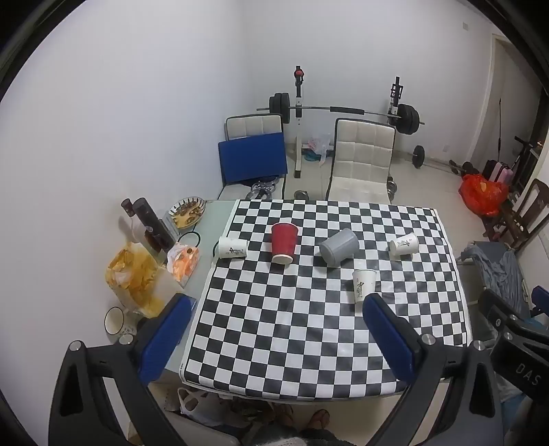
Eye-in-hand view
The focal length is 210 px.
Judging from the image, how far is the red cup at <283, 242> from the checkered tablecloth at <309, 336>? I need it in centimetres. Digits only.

28.6

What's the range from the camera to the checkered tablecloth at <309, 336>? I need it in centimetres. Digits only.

51.6

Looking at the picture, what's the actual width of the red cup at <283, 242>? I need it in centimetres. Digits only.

7.7

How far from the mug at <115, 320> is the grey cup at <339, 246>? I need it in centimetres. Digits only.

74.0

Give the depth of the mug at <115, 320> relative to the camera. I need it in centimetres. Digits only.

47.6

